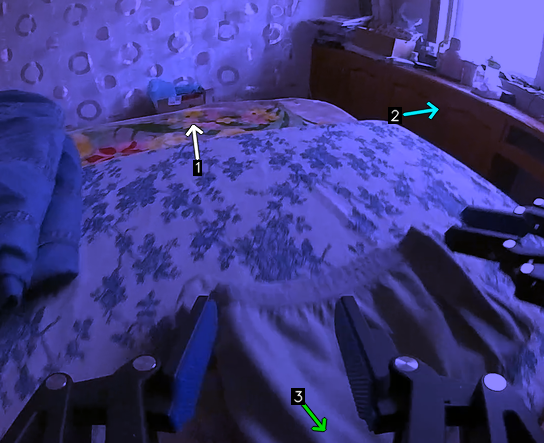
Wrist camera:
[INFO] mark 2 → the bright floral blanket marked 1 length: 1106 millimetres.
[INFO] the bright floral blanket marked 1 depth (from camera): 1051 millimetres.
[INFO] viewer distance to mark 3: 120 millimetres.
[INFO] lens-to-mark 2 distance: 1278 millimetres.
